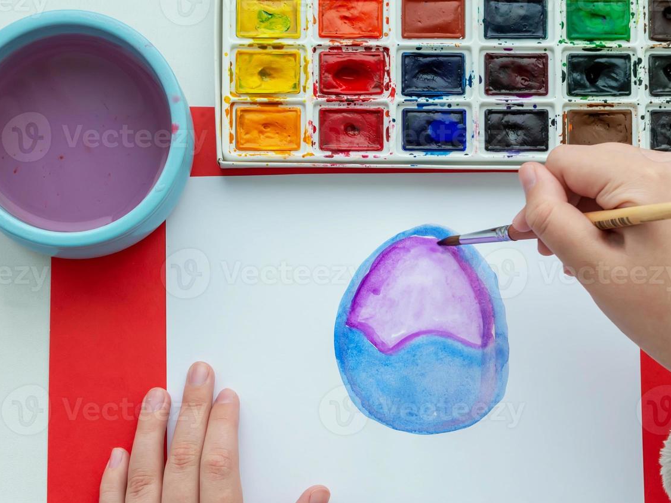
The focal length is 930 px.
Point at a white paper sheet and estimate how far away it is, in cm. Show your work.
Pixel: (302, 398)
Edges: (168, 254), (640, 462)
Size in the image = √((640 − 168)² + (462 − 254)²) = 516 px
Real size ≈ 23.8 cm
Distance = focal length × real size / size in the image = 930 × 23.8 / 516 = 42.9 cm
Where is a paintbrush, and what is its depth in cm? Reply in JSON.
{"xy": [610, 219], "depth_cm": 34.9}
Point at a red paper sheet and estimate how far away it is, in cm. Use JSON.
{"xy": [137, 361], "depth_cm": 43.1}
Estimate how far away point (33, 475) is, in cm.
43.2
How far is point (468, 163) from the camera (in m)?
0.423
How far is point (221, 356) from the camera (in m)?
0.430
